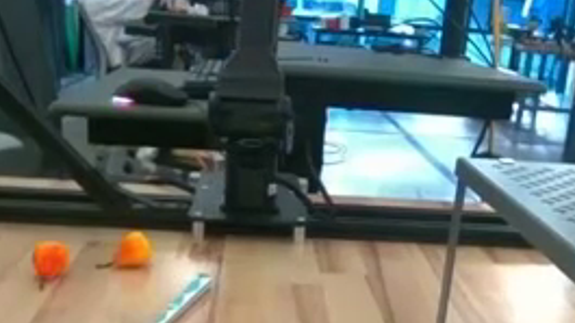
Let me know the depth of point (x=148, y=161). In metres, please. It's roughly 1.110 m from the lens.
Camera-to-point (x=426, y=100) range in metres? 1.136 m from the camera.
In this picture, how far from the camera is point (x=248, y=311) in metres? 0.572 m.
Which of point (x=14, y=57) and point (x=7, y=263) is the camera farther from? My answer is point (x=14, y=57).
Is point (x=46, y=141) nearer than 0.5 m to the camera or not? (yes/no) no
